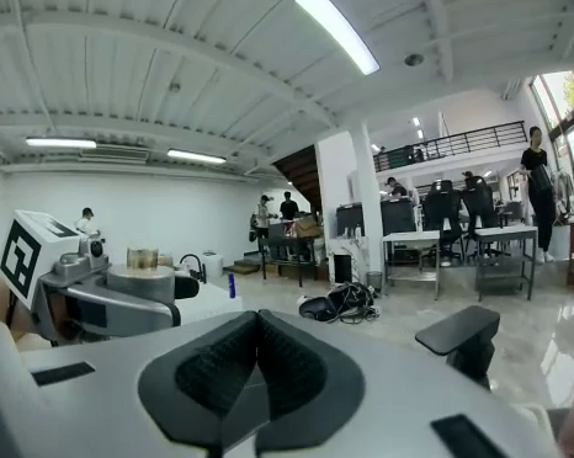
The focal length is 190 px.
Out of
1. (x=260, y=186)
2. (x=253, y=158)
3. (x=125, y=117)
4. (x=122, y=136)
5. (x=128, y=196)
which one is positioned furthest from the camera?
(x=260, y=186)

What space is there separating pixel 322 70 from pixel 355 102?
106.0cm

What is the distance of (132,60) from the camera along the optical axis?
3.795 feet

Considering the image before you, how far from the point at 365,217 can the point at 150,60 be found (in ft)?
12.14

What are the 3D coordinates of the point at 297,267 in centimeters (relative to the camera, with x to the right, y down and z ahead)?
(23.3, 83.8, 401.5)

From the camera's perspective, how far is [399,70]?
197.7cm

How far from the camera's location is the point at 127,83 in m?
1.42

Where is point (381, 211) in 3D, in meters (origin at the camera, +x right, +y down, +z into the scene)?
(1.635, -0.292, 3.114)

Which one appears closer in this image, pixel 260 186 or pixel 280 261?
pixel 280 261

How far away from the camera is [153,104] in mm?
1951

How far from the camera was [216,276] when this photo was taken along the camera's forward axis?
4470 millimetres

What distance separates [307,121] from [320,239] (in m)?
2.37

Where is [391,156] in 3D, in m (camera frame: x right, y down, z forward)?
(4.907, -3.242, 7.911)

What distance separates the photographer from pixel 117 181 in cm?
306.2

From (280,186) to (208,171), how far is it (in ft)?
8.77

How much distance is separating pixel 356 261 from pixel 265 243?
2.25 metres

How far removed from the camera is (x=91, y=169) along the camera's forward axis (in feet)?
8.00

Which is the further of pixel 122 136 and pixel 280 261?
pixel 280 261

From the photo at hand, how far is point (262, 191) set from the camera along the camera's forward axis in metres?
6.11

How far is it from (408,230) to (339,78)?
8.398 feet

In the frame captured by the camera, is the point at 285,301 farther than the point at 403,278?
Yes

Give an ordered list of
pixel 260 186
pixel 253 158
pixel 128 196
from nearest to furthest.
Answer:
pixel 128 196 < pixel 253 158 < pixel 260 186

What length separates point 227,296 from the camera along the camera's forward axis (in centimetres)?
144.7
